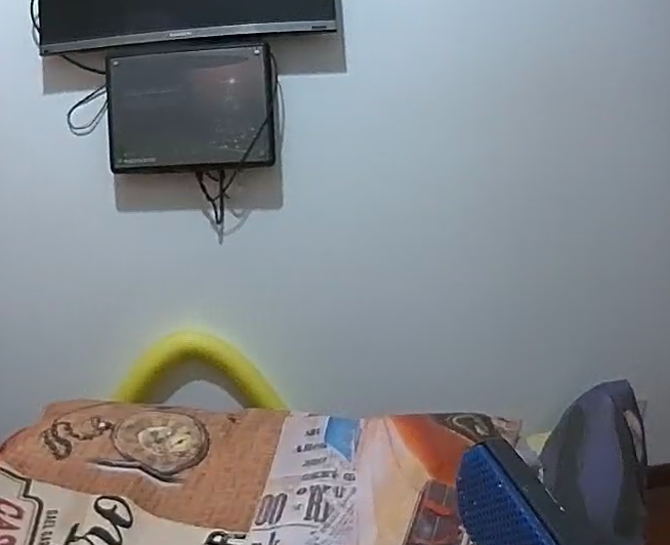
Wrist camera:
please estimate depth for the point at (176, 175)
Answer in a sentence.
The depth of the point at (176, 175) is 4.9 ft.

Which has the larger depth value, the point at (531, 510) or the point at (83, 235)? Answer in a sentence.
Ranking the point at (531, 510) and the point at (83, 235) by depth, the farther comes out as the point at (83, 235).

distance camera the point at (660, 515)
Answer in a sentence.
The point at (660, 515) sits 5.2 ft from the camera.

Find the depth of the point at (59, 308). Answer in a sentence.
The depth at the point at (59, 308) is 5.0 ft.

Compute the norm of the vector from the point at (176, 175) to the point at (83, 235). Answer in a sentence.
Measured in 3D, the distance from the point at (176, 175) to the point at (83, 235) is 0.9 ft.

